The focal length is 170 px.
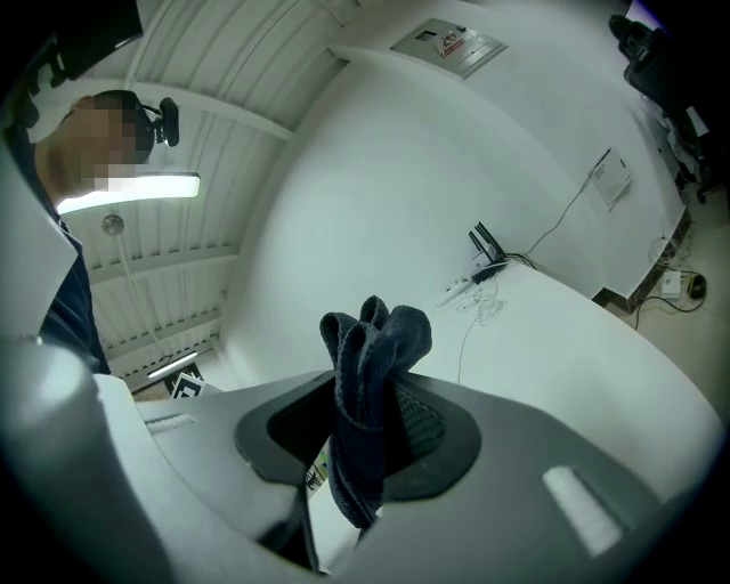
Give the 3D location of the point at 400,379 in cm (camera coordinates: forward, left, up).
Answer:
(8.6, -2.1, -5.0)

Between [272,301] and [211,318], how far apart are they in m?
2.31

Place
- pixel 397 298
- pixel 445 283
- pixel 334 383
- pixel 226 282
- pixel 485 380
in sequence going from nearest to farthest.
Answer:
pixel 334 383 < pixel 485 380 < pixel 445 283 < pixel 397 298 < pixel 226 282

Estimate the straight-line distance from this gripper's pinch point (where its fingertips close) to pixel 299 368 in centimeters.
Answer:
228.3

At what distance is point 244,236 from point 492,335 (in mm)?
2593

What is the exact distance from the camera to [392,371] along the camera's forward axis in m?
0.10

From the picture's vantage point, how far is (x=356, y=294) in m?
1.38

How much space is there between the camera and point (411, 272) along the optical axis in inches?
44.51

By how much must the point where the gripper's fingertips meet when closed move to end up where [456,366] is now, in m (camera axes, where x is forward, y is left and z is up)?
(0.279, -0.247, -0.149)

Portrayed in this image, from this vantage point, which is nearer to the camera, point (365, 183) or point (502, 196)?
point (502, 196)

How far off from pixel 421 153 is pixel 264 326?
258.8 centimetres

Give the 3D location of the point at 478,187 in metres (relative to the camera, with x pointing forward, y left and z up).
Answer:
(0.800, -0.665, 0.571)

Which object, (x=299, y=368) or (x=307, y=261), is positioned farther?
(x=299, y=368)

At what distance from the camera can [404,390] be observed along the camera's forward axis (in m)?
0.08

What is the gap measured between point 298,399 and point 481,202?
1163mm

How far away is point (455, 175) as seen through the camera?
84.0cm

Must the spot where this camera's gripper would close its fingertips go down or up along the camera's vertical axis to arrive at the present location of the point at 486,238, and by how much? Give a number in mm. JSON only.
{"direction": "up", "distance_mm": 300}

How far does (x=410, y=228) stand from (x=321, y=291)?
0.93 meters

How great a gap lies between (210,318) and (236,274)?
5.317 ft

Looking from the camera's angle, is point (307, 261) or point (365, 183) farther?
point (307, 261)

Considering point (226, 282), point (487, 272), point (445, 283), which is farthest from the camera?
point (226, 282)

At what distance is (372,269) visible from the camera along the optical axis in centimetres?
126.3

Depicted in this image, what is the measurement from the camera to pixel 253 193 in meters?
1.70

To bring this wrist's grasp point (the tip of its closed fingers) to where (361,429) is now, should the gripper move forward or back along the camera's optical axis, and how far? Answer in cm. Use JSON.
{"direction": "back", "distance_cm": 2.6}

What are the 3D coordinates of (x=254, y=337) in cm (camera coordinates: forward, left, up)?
(244.3, 170.8, -79.5)

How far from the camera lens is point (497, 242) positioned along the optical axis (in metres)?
0.83

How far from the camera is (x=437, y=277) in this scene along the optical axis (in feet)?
3.47
